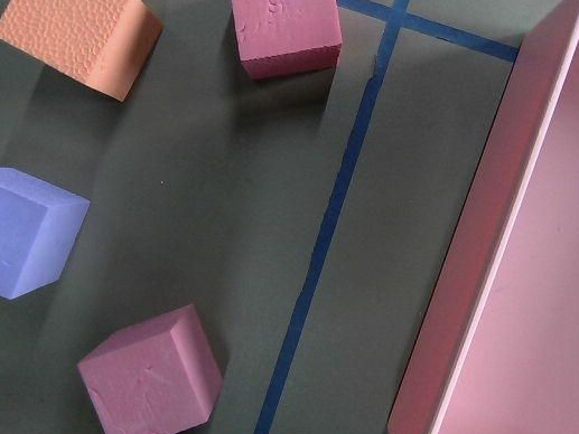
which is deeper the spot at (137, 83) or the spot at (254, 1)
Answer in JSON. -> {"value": "spot at (137, 83)"}
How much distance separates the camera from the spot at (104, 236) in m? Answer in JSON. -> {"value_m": 0.366}
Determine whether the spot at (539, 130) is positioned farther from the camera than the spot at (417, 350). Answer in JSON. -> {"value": false}
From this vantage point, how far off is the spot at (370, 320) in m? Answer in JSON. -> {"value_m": 0.363}
